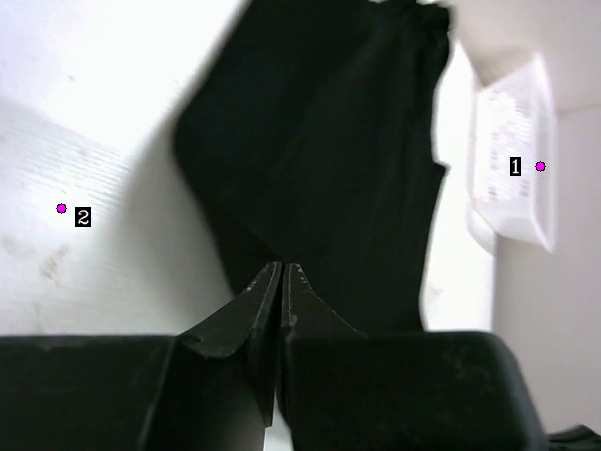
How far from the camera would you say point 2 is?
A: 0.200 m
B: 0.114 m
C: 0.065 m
A

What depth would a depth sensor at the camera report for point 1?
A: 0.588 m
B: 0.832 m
B

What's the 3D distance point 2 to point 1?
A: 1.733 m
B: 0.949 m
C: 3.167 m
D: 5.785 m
B

